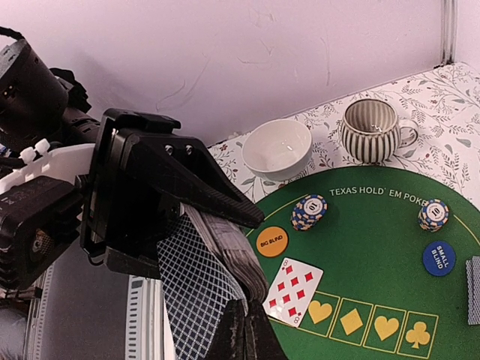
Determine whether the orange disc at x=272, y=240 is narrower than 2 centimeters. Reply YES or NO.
NO.
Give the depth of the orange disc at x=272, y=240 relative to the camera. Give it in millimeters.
It's roughly 373 millimeters from the lens.
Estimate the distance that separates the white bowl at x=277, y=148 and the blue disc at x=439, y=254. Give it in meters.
It comes to 0.314 meters.
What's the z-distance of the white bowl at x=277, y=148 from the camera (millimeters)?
I'd say 448 millimeters.
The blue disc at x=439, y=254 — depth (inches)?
Looks like 10.0 inches.
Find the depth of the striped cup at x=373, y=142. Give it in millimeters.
334 millimeters.
